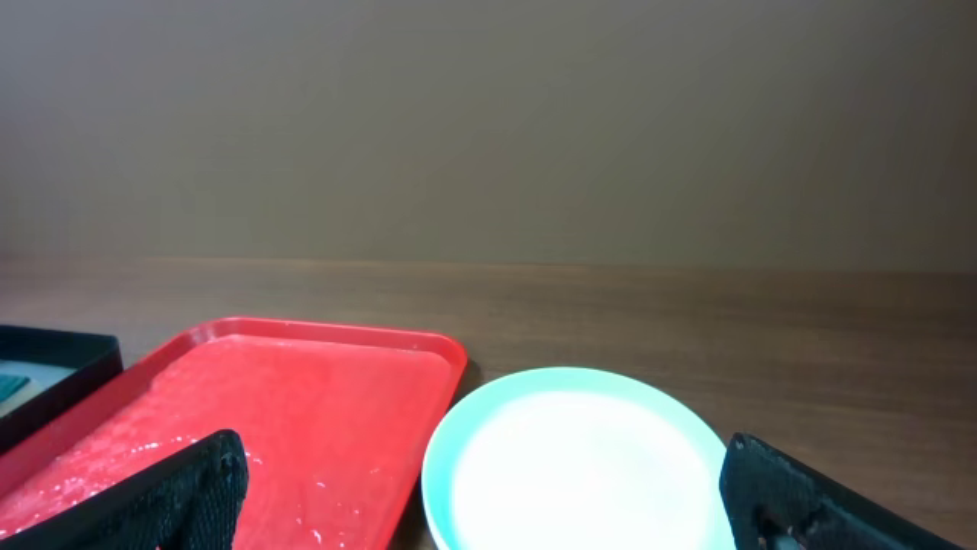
Which one's nearer to the gripper jaws — the pale blue plate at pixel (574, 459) or the red tray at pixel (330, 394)? -> the pale blue plate
